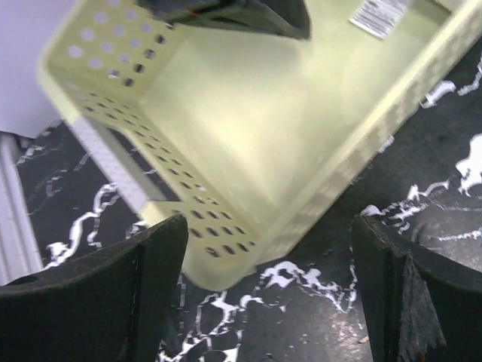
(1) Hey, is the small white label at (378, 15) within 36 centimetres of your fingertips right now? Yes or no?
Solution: Yes
